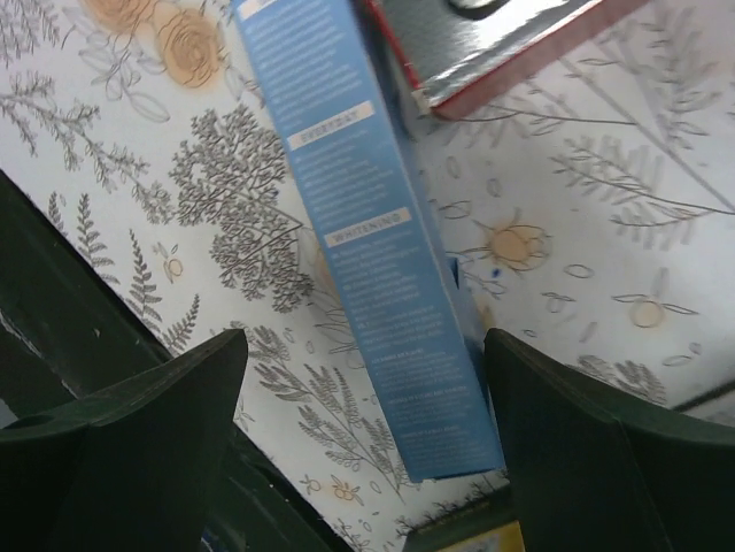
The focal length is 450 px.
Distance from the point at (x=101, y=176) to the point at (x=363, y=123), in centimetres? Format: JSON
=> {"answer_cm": 14.6}
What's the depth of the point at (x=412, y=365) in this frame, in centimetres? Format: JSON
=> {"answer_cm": 12.9}
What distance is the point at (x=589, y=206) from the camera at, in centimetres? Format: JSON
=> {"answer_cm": 14.4}
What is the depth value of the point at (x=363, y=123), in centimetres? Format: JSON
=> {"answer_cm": 11.8}
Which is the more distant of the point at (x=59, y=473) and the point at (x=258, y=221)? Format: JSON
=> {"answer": "point at (x=258, y=221)"}
